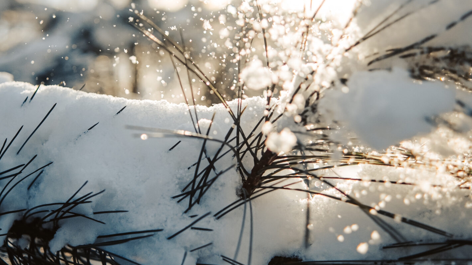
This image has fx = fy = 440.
### Give the depth of the clump of snow located at (391, 106) relative to the camera. Measure in m. Answer in a sentence.
Relative to the camera, the clump of snow located at (391, 106) sits at a depth of 0.265 metres.

### Please estimate the real-world length of the clump of snow located at (391, 106), taking its longest visible dimension. Measure in m. Answer in a sentence.
In real life, the clump of snow located at (391, 106) is about 0.075 metres long.

